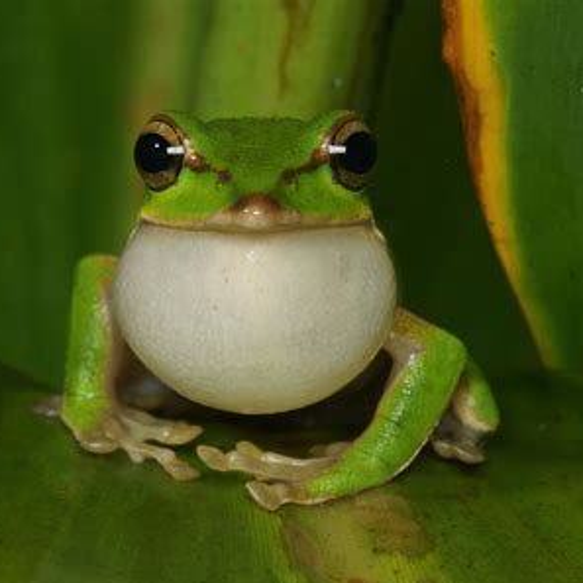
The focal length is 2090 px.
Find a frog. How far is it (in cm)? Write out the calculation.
Pixel: (262, 311)
Edge pixels: (140, 212), (481, 460)
Size in pixels = √((481 − 140)² + (460 − 212)²) = 422 px
Actual size ≈ 2.3 cm
Distance = focal length × actual size / size in pixels = 2090 × 2.3 / 422 = 11.4 cm
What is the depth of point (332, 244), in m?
0.113
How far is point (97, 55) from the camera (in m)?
0.135
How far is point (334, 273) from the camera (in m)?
0.112
